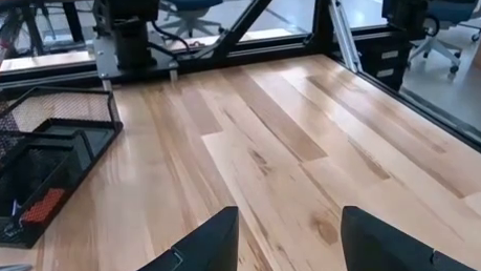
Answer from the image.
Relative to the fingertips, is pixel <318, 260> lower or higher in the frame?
In the frame, pixel <318, 260> appears lower than the fingertips.

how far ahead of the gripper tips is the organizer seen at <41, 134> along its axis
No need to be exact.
The organizer seen at <41, 134> is 25 cm ahead.

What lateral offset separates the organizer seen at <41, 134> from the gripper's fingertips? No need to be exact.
It comes to 25 cm to the left.

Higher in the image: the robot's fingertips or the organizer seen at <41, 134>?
The organizer seen at <41, 134> is higher in the image.

